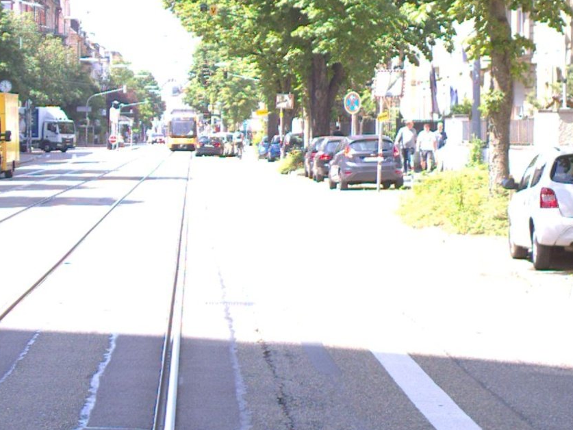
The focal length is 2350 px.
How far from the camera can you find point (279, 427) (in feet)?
41.5

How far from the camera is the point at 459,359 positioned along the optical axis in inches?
663

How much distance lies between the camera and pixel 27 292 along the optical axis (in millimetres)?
22650

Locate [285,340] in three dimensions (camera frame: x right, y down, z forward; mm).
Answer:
(-9, 943, 17739)

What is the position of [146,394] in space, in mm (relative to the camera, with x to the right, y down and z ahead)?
(-835, 1055, 13951)

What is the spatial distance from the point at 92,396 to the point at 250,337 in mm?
4399

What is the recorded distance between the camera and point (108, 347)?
1694 cm

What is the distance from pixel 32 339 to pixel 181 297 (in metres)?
4.32

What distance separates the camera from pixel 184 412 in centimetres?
1340

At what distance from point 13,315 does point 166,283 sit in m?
4.41

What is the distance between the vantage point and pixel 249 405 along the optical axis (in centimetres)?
1354

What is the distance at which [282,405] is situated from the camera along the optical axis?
13.6 meters

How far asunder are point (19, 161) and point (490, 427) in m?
62.0

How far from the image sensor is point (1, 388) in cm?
1426

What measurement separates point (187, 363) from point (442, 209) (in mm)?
25239

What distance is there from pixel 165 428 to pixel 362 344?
524cm

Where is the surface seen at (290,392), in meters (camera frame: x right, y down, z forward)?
(0.02, 1.07, 14.27)

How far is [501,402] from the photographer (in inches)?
562
